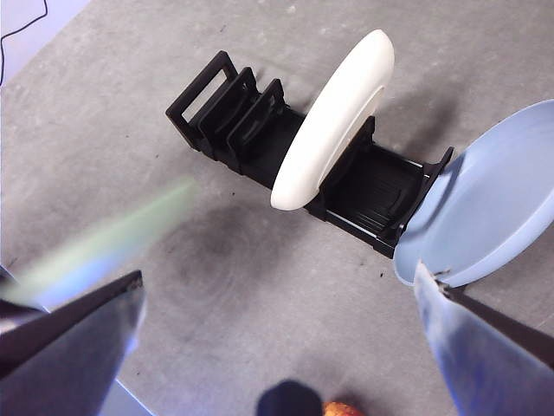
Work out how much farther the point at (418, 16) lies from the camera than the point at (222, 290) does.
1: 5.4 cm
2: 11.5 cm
2
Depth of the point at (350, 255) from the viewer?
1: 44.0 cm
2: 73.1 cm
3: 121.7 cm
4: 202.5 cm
1
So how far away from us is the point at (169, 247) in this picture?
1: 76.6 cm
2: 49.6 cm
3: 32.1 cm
2
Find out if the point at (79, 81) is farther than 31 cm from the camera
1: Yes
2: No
1
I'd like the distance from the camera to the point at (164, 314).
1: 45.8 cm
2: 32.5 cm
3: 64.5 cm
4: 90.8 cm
1
